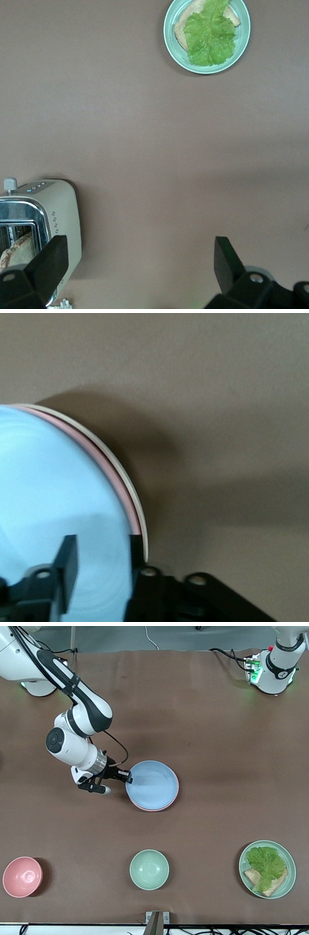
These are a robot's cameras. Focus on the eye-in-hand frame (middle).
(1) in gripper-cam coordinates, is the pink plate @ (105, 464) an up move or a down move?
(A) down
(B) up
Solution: (B)
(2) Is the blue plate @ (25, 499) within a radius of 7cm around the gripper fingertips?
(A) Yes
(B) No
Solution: (B)
